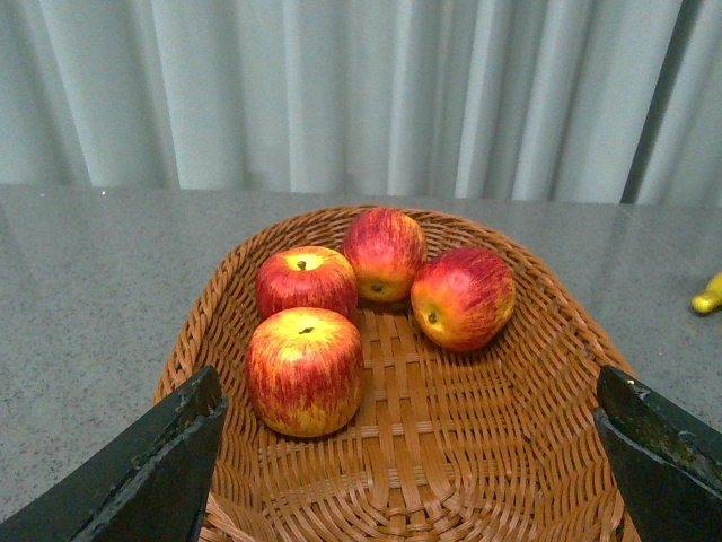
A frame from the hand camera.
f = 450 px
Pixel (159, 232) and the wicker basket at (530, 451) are 0.459 metres apart.
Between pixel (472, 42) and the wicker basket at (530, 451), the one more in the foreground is the wicker basket at (530, 451).
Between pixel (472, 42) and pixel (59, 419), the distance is 0.586 metres.
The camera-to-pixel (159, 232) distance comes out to 0.529 metres.
